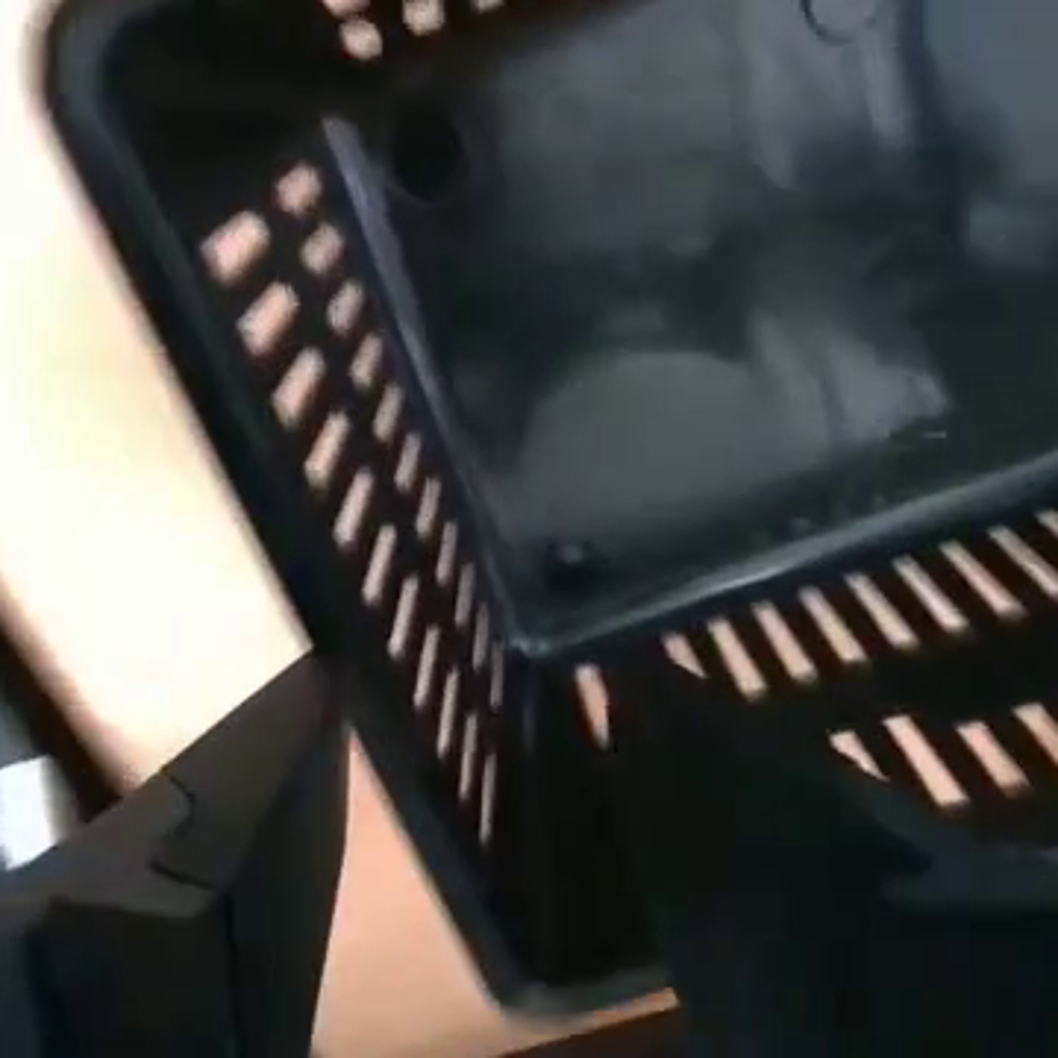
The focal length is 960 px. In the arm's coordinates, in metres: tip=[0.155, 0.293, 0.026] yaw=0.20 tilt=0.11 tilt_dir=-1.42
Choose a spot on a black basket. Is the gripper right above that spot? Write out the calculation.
Black basket: pixel (747, 333)
Going straight down, the gripper lands at: (475, 532)
Offset right in the picture ≈ 0.037 m
Offset up in the picture ≈ 0.031 m
Picture right, in the arm's axes = (cos(yaw), sin(yaw)) = (cos(0.20), sin(0.20)) = (0.980, 0.199)
Picture up, in the arm's axes = (-sin(yaw), cos(yaw)) = (-0.199, 0.980)
Move = offset right × picture right + offset up × picture up = 0.037 × (0.980, 0.199) + 0.031 × (-0.199, 0.980) = (0.030, 0.038) m
New position = tip + move = (0.155, 0.293) + (0.030, 0.038) = (0.185, 0.331) m
Length of the move = √(0.030² + 0.038²) = 0.048 m
Lined up (within 0.02 m)? 0.048 ≥ 0.02, so no
